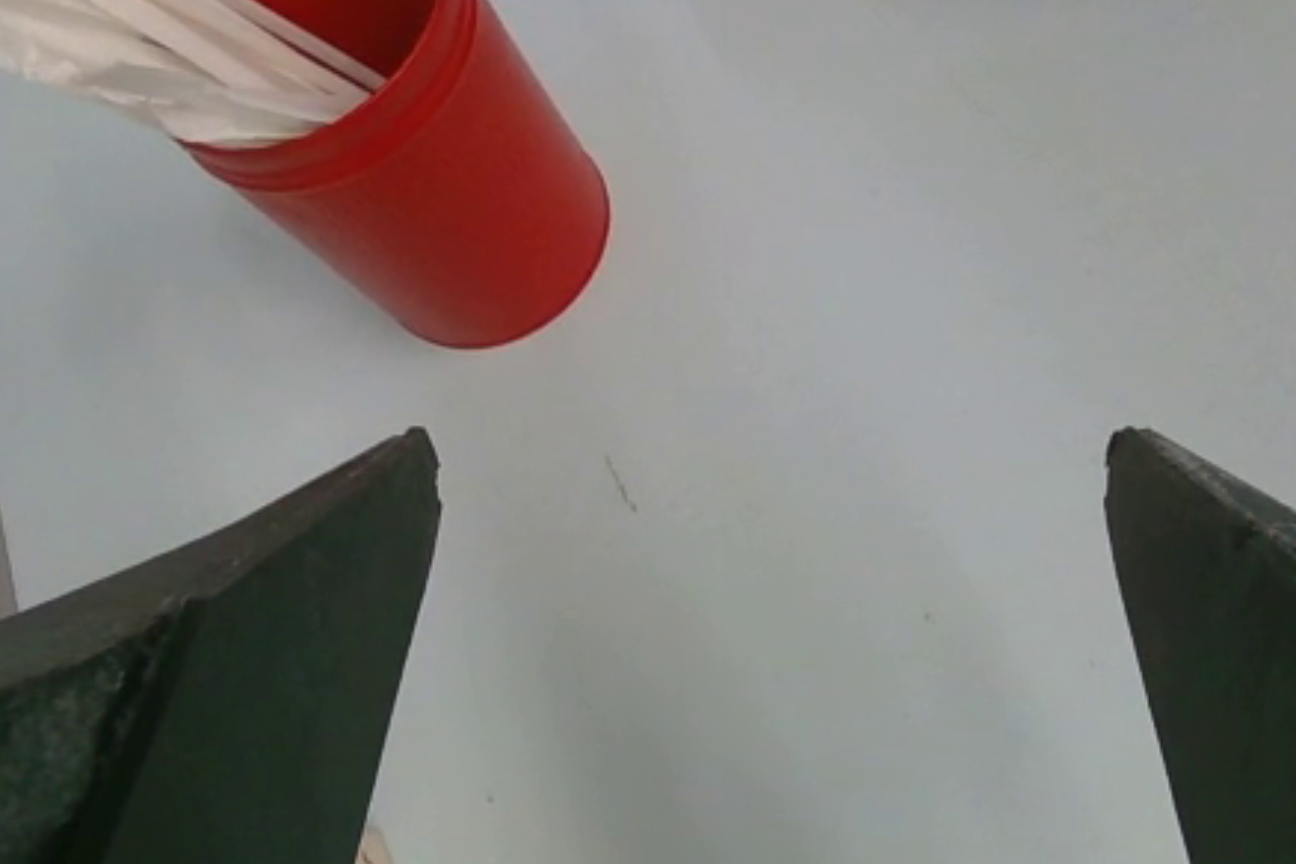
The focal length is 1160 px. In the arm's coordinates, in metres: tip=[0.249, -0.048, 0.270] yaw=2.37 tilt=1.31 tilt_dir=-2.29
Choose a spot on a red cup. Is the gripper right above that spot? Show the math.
Red cup: at (451, 196)
Where the gripper would land: (937, 698)
Offset right in the picture ≈ -0.141 m
Offset up in the picture ≈ 0.151 m
Picture right, in the arm's axes = (cos(yaw), sin(yaw)) = (cos(2.37), sin(2.37)) = (-0.717, 0.697)
Picture up, in the arm's axes = (-sin(yaw), cos(yaw)) = (-0.697, -0.717)
Move = offset right × picture right + offset up × picture up = -0.141 × (-0.717, 0.697) + 0.151 × (-0.697, -0.717) = (-0.004, -0.207) m
Target = tip + move = (0.249, -0.048) + (-0.004, -0.207) = (0.245, -0.255) m
Length of the move = √((-0.004)² + (-0.207)²) = 0.207 m
Lined up (within 0.02 m)? 0.207 ≥ 0.02, so no
